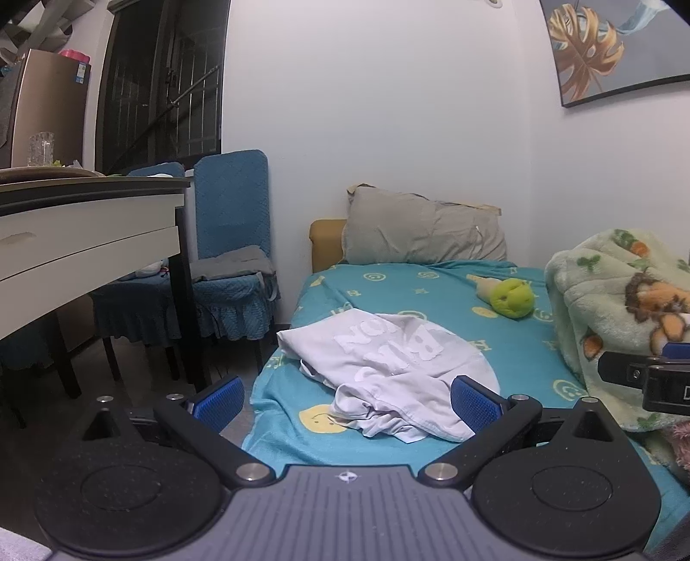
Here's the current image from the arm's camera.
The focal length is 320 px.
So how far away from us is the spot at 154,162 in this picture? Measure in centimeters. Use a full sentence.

The spot at 154,162 sits 145.8 cm from the camera.

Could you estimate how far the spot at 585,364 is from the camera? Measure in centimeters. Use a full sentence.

The spot at 585,364 sits 43.4 cm from the camera.

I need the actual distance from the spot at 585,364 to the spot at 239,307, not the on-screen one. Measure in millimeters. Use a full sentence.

In the real scene, the spot at 585,364 and the spot at 239,307 are separated by 1069 mm, point to point.

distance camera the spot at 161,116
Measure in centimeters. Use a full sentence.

Looking through the camera, the spot at 161,116 is about 136.4 cm away.

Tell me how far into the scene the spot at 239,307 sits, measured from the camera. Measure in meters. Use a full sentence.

Relative to the camera, the spot at 239,307 sits at a depth of 1.132 m.

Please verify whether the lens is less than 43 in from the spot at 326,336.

Yes

